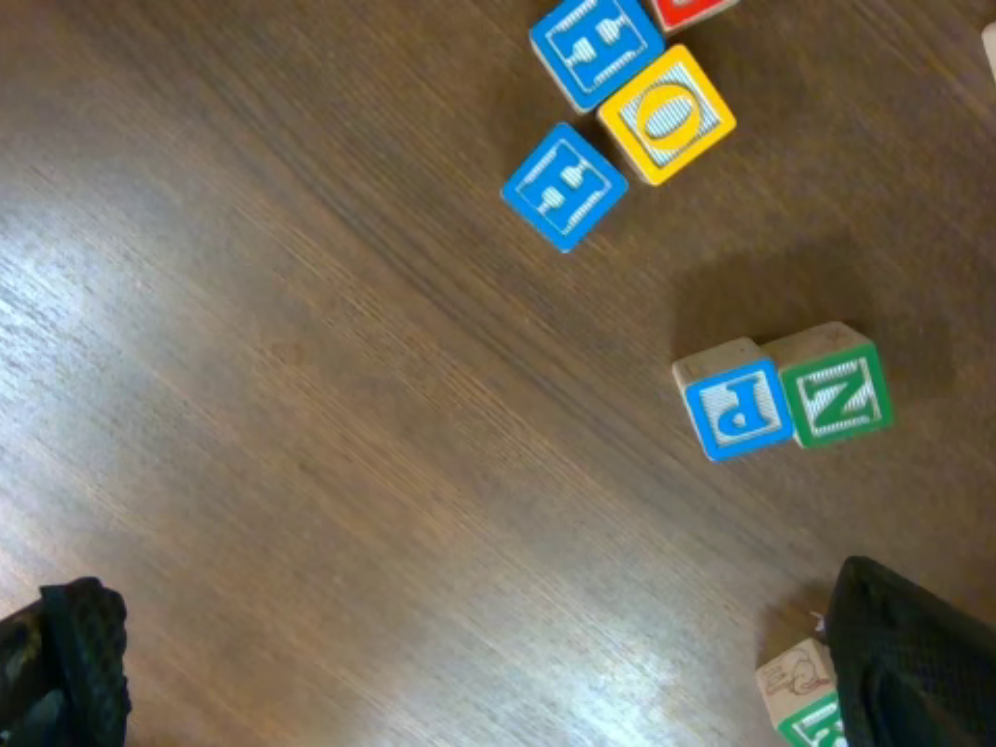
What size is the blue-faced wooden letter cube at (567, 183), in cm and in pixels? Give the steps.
Real size ≈ 3.0 cm
Edges: (531, 224), (596, 152)
Apparent size = sqrt((596 - 531)^2 + (224 - 152)^2) = 97 px
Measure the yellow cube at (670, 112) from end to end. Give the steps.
Real size ≈ 3.1 cm
Edges: (622, 149), (710, 83)
Apparent size = sqrt((710 - 622)^2 + (149 - 83)^2) = 110 px
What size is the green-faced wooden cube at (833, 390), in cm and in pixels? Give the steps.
Real size ≈ 4.0 cm
Edges: (813, 328), (849, 436)
Apparent size = sqrt((849 - 813)^2 + (436 - 328)^2) = 114 px
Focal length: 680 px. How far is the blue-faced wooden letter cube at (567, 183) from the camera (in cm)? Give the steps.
Distance = focal length * real size / apparent size = 680 * 3.0 / 97 = 21.0 cm
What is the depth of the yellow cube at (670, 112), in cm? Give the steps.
Distance = focal length * real size / apparent size = 680 * 3.1 / 110 = 19.2 cm
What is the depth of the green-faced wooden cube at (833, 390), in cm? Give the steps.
Distance = focal length * real size / apparent size = 680 * 4.0 / 114 = 23.9 cm
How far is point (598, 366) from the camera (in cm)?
26.2
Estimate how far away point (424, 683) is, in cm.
32.2
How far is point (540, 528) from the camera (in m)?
0.29
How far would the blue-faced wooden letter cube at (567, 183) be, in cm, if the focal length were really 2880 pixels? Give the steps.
Distance = focal length * real size / apparent size = 2880 * 3.0 / 97 = 89.1 cm
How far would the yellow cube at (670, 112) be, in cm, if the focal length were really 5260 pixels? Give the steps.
Distance = focal length * real size / apparent size = 5260 * 3.1 / 110 = 148.2 cm
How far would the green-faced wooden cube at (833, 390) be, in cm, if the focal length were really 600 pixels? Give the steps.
Distance = focal length * real size / apparent size = 600 * 4.0 / 114 = 21.1 cm
